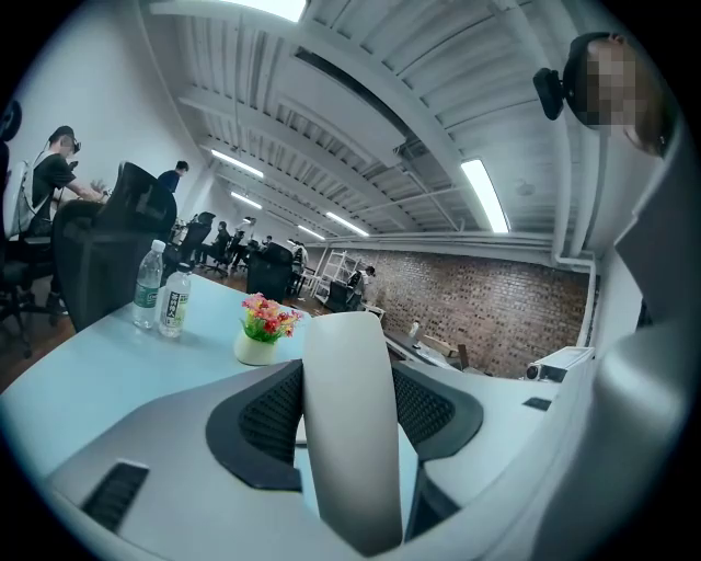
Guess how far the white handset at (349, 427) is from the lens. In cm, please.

About 6.8 cm.

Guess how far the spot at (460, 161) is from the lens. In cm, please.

About 111.1 cm.

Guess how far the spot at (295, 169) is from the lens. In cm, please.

About 324.3 cm.

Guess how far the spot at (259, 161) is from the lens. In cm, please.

About 311.0 cm.

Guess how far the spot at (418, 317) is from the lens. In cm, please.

About 317.0 cm.

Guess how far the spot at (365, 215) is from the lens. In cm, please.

About 426.1 cm.

